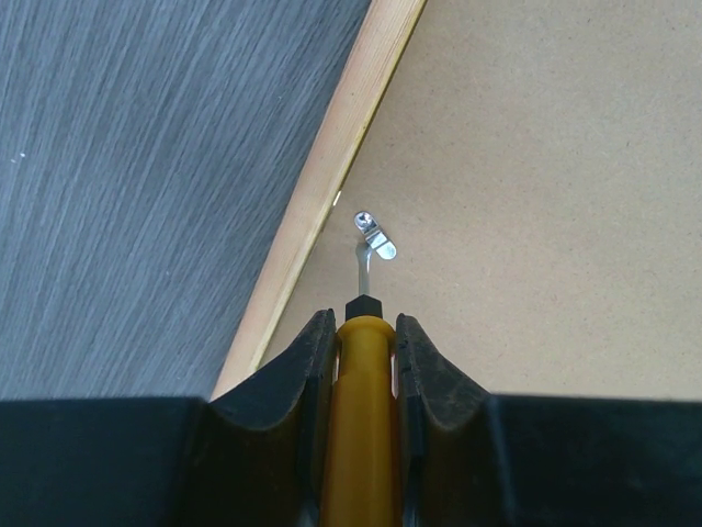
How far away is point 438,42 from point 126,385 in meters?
0.242

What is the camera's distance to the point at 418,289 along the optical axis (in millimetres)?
206

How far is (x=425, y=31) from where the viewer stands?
0.537 ft

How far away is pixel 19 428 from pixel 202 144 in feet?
0.611

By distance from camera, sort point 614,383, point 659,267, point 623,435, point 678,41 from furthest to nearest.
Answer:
point 614,383 → point 659,267 → point 678,41 → point 623,435

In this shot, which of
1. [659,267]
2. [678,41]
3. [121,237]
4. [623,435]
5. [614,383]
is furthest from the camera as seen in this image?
[121,237]

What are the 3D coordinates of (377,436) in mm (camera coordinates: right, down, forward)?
(6, 36, 98)

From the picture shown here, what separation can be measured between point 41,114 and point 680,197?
0.869 feet

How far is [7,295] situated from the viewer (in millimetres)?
261

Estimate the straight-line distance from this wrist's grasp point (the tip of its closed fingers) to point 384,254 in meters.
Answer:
0.058

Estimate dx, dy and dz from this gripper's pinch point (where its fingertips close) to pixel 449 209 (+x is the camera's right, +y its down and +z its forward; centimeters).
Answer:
(3.5, -4.0, 3.9)

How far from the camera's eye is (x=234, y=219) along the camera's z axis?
0.710ft

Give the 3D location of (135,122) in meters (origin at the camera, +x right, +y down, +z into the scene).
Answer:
(-0.092, -0.060, 0.206)

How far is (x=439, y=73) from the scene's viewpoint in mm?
168

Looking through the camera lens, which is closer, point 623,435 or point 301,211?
point 623,435

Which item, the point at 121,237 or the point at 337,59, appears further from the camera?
the point at 121,237

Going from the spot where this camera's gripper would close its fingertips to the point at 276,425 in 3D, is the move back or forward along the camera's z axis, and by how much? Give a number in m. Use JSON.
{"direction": "back", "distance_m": 0.090}

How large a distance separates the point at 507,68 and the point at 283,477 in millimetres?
154

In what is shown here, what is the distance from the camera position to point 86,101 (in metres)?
0.206

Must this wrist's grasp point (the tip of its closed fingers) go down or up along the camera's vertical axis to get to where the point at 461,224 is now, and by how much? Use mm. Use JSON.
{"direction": "up", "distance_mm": 35}

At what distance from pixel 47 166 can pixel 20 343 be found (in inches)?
4.48

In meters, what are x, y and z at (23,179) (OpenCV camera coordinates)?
(-0.154, -0.039, 0.228)

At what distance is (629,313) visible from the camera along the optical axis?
7.57 inches

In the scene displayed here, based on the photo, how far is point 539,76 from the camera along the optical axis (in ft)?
0.532

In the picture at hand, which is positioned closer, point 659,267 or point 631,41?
point 631,41

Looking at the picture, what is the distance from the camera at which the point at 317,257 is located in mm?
209

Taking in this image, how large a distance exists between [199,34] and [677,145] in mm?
182
